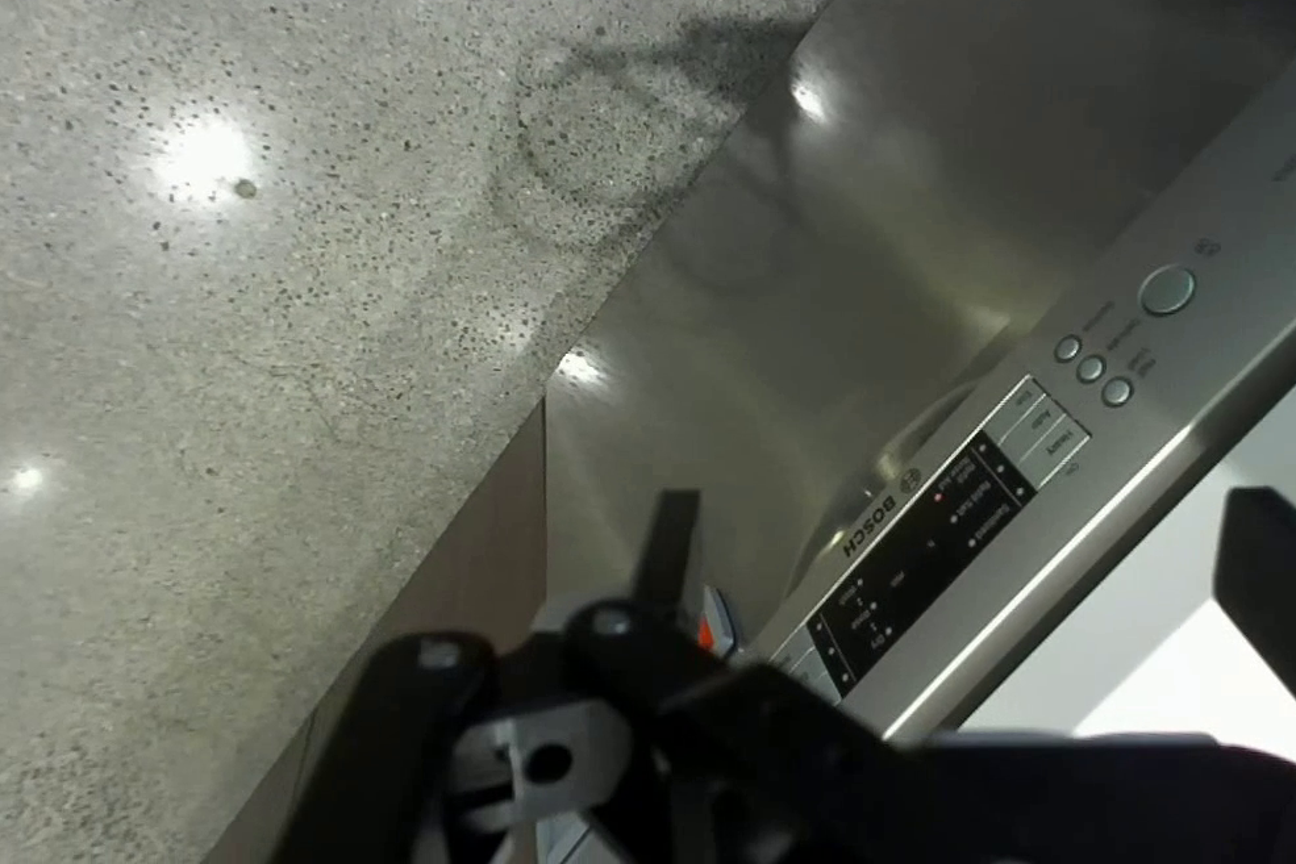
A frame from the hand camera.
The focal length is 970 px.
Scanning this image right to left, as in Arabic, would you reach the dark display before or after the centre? before
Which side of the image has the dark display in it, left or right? right
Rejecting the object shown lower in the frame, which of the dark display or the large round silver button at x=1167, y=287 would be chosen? the large round silver button
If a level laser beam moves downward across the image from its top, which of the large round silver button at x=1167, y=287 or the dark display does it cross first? the large round silver button
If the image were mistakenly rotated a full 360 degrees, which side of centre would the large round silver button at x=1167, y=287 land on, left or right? right
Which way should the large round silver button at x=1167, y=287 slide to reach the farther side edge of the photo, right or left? left
